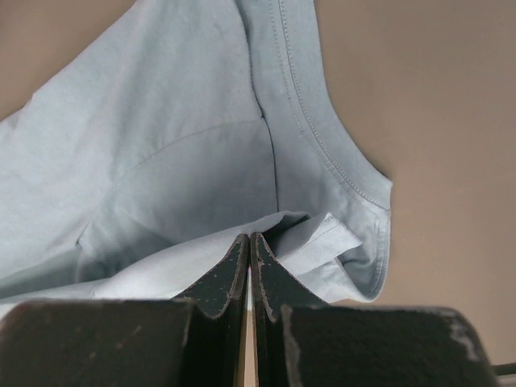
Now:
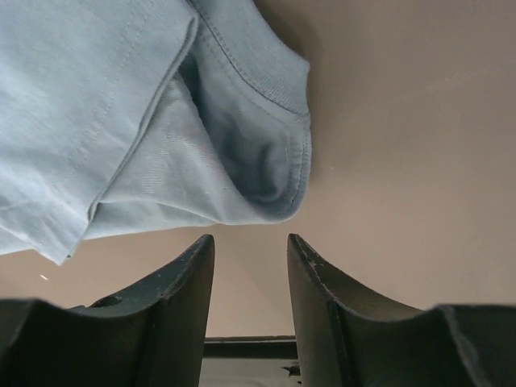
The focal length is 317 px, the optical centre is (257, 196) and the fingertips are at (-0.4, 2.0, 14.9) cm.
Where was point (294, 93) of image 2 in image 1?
[383, 198]
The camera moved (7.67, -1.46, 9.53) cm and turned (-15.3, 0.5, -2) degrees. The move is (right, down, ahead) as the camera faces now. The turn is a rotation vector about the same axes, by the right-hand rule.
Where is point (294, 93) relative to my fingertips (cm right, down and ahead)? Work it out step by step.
Match in image 1: (383, 198)
Lens distortion: small
Corrected for the turn = (383, 198) rotated by (15.3, -0.5, 2) degrees = (385, 116)
Parallax in x = 385 - 294 = 91 px
Pixels from centre = 385 - 257 = 128 px
Depth = (focal length * move right - pixels from centre * move ahead) / parallax = (317 * 7.67 - 128 * 9.53) / 91 = (2431.39 - 1219.84) / 91 = 1211.55 / 91 = 13.3 cm
Right of the camera = (x - centre x) * depth / focal length = (294 - 257) * 13.3 / 317 = 1.6 cm
Down from the camera = (y - centre y) * depth / focal length = (93 - 196) * 13.3 / 317 = -4.3 cm
Offset = (right, down, depth) - fingertips = (1.6, -4.3, 13.3) - (-0.4, 2.0, 14.9) = (2.0, -6.3, -1.6) cm
Between the fingers? no
